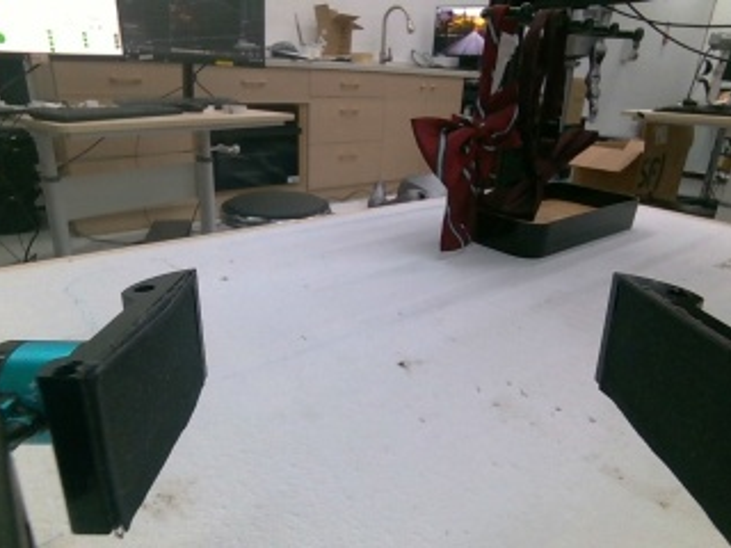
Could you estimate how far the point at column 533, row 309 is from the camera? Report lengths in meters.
0.32 m
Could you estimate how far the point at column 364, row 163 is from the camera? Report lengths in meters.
3.19 m
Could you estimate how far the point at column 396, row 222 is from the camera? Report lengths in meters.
0.49 m
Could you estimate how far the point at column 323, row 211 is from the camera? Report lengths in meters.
1.38 m
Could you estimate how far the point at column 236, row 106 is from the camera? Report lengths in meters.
1.68 m
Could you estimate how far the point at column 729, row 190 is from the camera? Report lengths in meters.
1.79 m
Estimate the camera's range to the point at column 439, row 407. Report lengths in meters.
0.22 m
